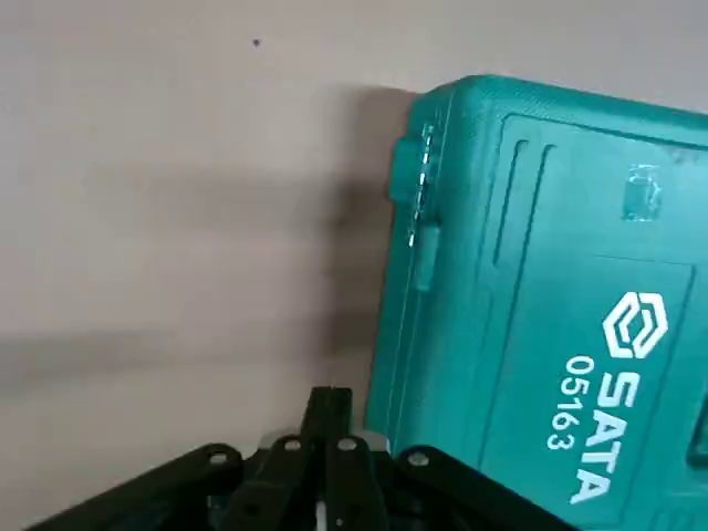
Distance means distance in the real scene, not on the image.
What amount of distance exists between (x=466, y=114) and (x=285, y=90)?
102 millimetres

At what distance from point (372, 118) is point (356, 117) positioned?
0.41 inches

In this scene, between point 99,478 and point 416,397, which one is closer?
point 416,397

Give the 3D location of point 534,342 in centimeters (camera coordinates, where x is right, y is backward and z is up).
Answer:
(8.3, -19.8, -3.3)

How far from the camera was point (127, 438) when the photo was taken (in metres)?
0.239

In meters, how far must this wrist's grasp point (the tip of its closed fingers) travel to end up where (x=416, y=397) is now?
0.065

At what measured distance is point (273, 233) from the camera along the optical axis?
24.9 cm

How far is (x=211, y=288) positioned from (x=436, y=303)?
0.410ft

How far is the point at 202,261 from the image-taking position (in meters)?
0.235

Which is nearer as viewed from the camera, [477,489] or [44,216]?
[477,489]

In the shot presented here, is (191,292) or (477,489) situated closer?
(477,489)

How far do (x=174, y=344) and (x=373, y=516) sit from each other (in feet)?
0.632

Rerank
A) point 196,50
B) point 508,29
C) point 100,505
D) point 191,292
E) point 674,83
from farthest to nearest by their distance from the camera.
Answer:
point 674,83 > point 508,29 > point 191,292 > point 196,50 > point 100,505

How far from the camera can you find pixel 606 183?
7.46 inches

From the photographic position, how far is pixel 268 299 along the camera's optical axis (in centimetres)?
25.7

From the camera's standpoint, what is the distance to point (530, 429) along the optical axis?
0.207 meters

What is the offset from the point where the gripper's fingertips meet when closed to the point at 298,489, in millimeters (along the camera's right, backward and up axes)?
(-5, 59, 1)

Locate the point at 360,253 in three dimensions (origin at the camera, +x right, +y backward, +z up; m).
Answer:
(0.003, -0.278, 0.012)

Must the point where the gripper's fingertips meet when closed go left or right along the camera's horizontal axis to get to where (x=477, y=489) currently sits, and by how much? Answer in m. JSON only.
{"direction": "right", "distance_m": 0.034}

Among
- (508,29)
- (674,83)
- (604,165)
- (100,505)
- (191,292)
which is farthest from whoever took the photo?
(674,83)

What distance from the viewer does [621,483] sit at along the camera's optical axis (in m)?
0.224

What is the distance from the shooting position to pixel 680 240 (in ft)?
0.651

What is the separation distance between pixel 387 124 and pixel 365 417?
195 millimetres

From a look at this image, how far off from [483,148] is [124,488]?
17.0 cm

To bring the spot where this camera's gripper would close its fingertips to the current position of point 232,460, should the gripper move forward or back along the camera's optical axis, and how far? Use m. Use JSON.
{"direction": "back", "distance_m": 0.051}

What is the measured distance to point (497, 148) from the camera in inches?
7.16

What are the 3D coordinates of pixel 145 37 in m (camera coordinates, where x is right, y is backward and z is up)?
(-0.098, -0.198, 0.109)
